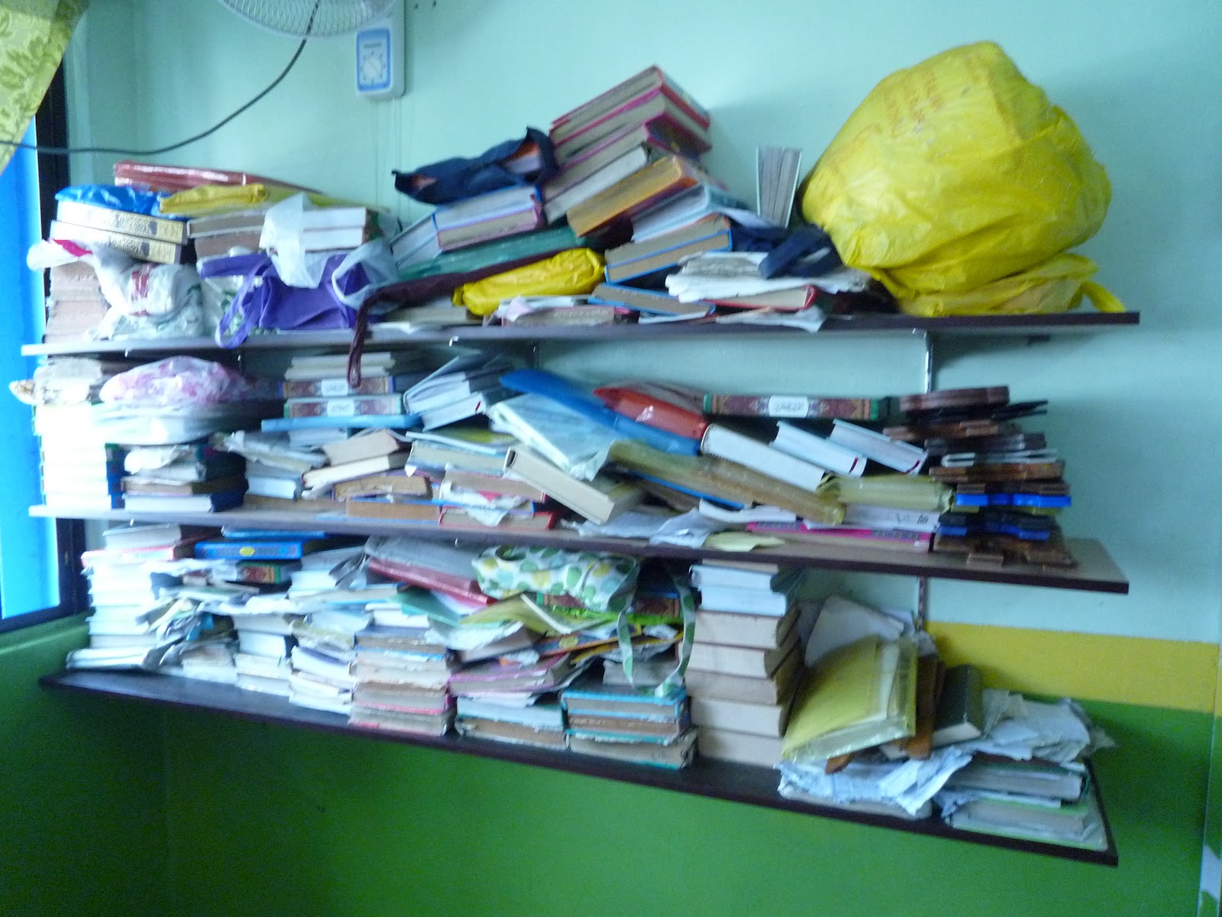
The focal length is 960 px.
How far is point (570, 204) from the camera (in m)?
1.566
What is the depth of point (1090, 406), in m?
1.556
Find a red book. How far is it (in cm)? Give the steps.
Position in the image: (186, 176)
Edges: (115, 174), (311, 189)
Size in the image = √((311 - 115)² + (189 - 174)²) = 197 px
Actual size ≈ 37.2 cm
Distance from the camera = focal length · actual size / size in the image = 960 · 37.2 / 197 = 181.3 cm
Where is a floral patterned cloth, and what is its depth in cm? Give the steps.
Position in the image: (559, 575)
Edges: (473, 565), (635, 584)
Size in the image = √((635 - 473)² + (584 - 565)²) = 163 px
Actual size ≈ 26.6 cm
Distance from the camera = focal length · actual size / size in the image = 960 · 26.6 / 163 = 156.7 cm
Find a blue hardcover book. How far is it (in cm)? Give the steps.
Position in the image: (596, 409)
Edges: (506, 374), (696, 452)
Size in the image = √((696 - 506)² + (452 - 374)²) = 205 px
Actual size ≈ 35.8 cm
Distance from the camera = focal length · actual size / size in the image = 960 · 35.8 / 205 = 167.6 cm
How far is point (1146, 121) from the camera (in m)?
1.505
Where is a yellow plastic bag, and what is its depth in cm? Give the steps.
Position in the image: (956, 176)
Edges: (802, 201), (1093, 157)
Size in the image = √((1093 - 802)² + (201 - 157)²) = 294 px
Actual size ≈ 40.1 cm
Distance from the camera = focal length · actual size / size in the image = 960 · 40.1 / 294 = 130.9 cm
